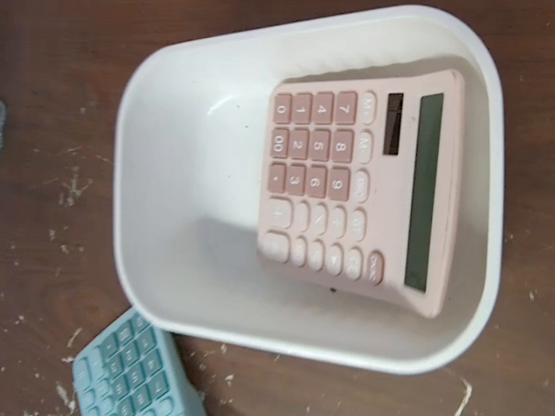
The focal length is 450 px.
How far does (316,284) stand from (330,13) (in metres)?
0.168

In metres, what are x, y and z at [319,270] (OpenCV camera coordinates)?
(0.028, 0.035, 0.277)

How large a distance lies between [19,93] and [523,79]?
47.5cm

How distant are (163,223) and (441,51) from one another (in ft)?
0.696

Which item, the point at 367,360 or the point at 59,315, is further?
the point at 59,315

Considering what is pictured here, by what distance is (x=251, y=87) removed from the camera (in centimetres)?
31.9

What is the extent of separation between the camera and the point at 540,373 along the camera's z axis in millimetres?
228

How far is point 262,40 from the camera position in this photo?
253mm

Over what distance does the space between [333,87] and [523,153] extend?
117mm

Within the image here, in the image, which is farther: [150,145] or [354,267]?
[150,145]

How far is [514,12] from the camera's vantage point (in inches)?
9.23

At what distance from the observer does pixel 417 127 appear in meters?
0.231

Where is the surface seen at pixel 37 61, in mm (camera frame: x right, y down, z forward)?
(-227, -134, 482)

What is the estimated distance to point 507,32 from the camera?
0.236 m

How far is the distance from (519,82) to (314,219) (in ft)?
0.458

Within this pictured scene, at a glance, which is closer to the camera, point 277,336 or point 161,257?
point 277,336

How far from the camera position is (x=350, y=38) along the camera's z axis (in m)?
0.232

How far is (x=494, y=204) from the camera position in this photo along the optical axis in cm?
18.1

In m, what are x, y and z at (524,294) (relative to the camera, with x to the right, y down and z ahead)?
(0.139, 0.045, 0.232)

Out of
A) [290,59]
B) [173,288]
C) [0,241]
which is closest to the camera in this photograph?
[290,59]

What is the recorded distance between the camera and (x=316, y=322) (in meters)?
0.260

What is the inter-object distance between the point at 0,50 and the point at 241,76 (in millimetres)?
342

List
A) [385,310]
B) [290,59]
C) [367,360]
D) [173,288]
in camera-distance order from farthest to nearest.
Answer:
[173,288] > [290,59] > [385,310] > [367,360]
